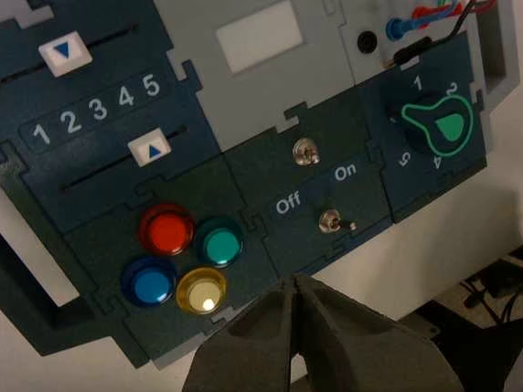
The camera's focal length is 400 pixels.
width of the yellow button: 3 centimetres
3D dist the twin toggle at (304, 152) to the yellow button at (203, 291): 11 centimetres
